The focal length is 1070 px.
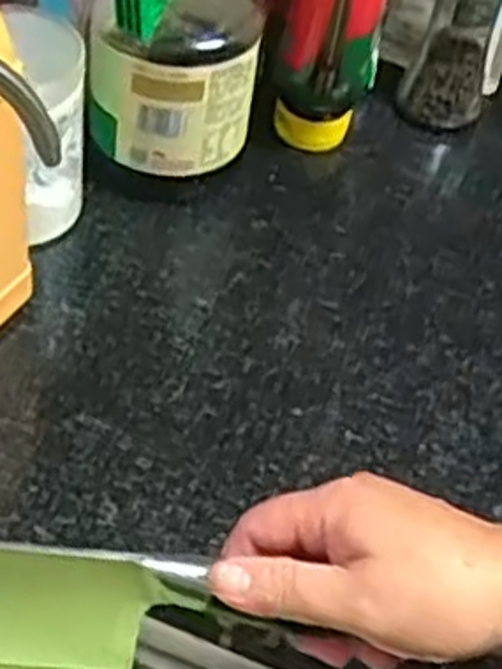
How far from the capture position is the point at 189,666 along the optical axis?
1.625 ft

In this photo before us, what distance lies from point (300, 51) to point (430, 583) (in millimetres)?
410

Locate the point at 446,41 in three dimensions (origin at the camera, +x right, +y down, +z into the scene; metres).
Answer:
(0.137, -0.206, 0.753)

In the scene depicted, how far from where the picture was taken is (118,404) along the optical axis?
59.5 cm

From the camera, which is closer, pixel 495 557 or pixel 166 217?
pixel 495 557

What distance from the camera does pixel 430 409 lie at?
0.620 m

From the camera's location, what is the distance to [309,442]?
1.938 feet

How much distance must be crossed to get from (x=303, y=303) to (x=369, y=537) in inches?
11.10

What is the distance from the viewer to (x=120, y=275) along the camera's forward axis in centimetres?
66.1

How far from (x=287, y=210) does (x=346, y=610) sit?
1.202ft

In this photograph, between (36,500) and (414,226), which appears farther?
(414,226)

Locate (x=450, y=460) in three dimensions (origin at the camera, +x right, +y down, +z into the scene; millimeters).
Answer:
(109, 69, 597)

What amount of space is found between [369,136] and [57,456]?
0.361 metres

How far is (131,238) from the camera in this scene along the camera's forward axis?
68.2 centimetres

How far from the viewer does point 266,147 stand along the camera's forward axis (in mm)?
762

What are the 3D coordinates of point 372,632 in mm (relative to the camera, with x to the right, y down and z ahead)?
(43, 107, 393)

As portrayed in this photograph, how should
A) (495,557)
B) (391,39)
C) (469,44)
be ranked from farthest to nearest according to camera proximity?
(391,39), (469,44), (495,557)

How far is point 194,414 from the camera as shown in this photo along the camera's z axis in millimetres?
598

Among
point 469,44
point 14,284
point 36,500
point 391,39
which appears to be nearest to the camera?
point 36,500

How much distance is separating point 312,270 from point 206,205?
86 millimetres

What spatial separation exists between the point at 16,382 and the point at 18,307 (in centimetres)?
4.5

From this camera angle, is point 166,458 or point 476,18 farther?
point 476,18

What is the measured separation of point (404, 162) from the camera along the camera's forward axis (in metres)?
0.770
